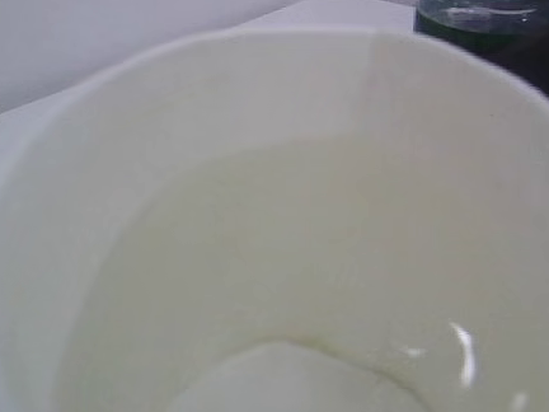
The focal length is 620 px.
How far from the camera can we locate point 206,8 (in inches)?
21.30

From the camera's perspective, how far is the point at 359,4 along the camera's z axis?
0.631m

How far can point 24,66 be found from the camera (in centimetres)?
44.2

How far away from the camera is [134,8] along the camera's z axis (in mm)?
484

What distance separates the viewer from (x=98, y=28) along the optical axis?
0.470 metres

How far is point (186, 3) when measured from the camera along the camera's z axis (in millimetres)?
521

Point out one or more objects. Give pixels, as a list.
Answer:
- cup (71,220)

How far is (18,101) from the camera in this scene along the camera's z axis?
1.478ft
